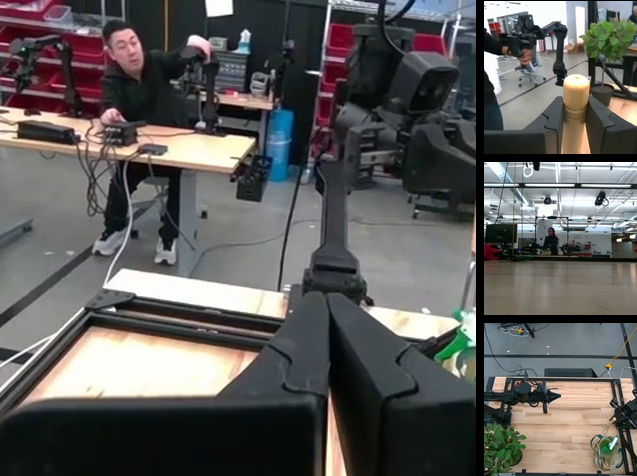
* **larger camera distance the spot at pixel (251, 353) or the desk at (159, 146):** The desk at (159, 146)
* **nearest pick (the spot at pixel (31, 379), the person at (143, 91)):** The spot at pixel (31, 379)
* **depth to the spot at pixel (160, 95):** 238 centimetres
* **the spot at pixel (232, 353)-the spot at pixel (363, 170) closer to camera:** The spot at pixel (363, 170)
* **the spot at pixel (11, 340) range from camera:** 198 centimetres
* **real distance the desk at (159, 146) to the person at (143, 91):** 42 centimetres
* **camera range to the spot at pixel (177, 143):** 225 centimetres
